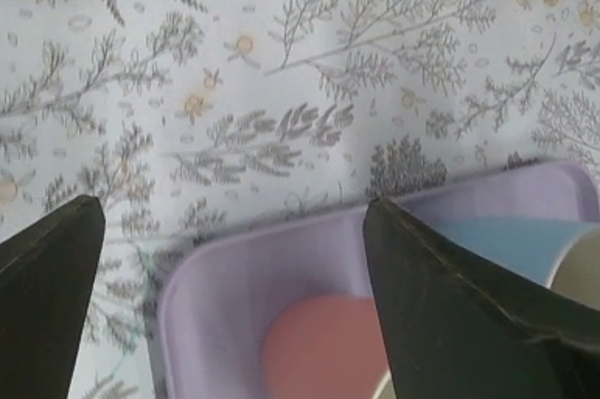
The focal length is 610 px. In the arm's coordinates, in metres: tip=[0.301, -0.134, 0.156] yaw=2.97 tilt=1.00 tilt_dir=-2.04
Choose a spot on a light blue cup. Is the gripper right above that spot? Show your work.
Light blue cup: pixel (593, 263)
Spot straight below the gripper: (104, 188)
Offset right in the picture: about 0.219 m
Offset up in the picture: about -0.036 m
Picture right, in the arm's axes = (cos(yaw), sin(yaw)) = (cos(2.97), sin(2.97)) = (-0.985, 0.171)
Picture up, in the arm's axes = (-sin(yaw), cos(yaw)) = (-0.171, -0.985)
Move = offset right * picture right + offset up * picture up = 0.219 * (-0.985, 0.171) + (-0.036) * (-0.171, -0.985) = (-0.210, 0.073) m
New position = tip + move = (0.301, -0.134) + (-0.210, 0.073) = (0.091, -0.061) m
Distance to move = sqrt((-0.210)^2 + 0.073^2) = 0.222 m
Lined up (within 0.02 m)? 0.222 >= 0.02, so no
